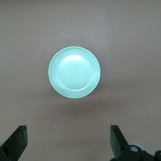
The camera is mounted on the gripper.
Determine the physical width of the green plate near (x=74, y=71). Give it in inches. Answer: 7.8 in.
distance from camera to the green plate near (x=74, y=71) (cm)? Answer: 55.2 cm.
